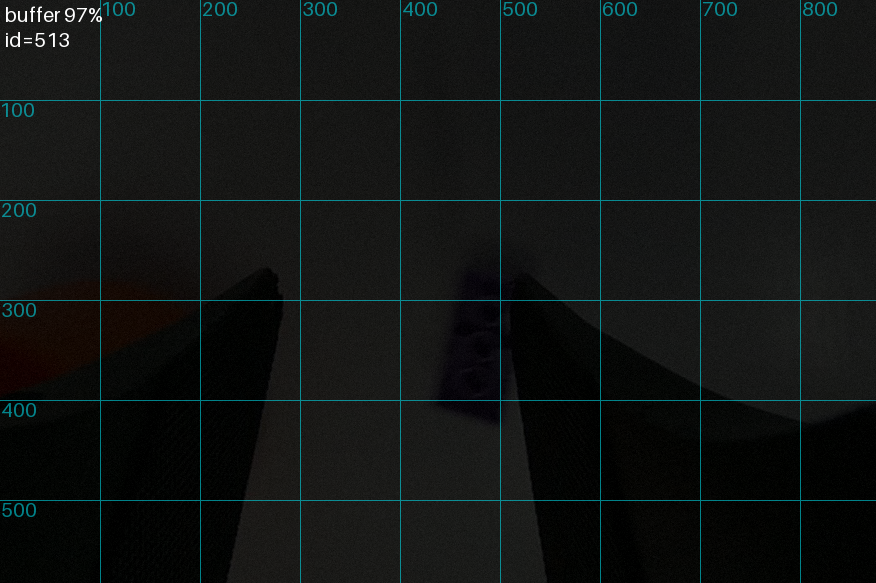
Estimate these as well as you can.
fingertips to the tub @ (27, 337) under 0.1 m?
no

